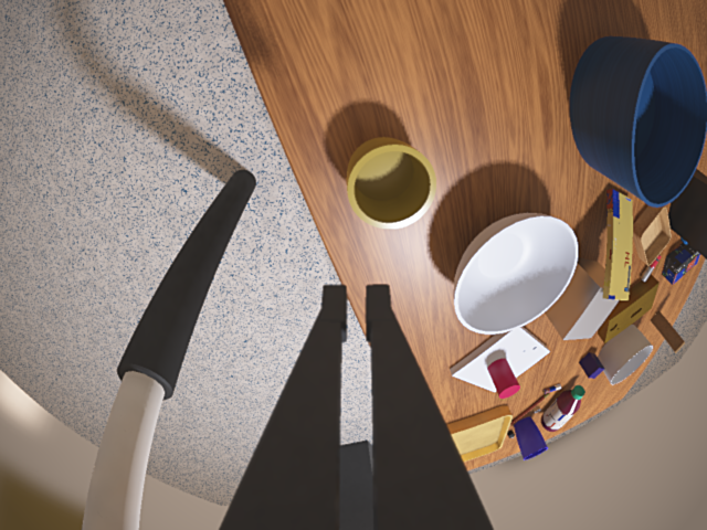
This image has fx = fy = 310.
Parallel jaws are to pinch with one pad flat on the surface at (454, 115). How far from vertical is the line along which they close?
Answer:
~0 degrees.
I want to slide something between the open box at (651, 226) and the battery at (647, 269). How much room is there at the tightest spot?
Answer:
~2.0 cm.
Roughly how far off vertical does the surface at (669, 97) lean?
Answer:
~1 degree.
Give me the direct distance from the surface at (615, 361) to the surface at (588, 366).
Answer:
~6.0 cm.
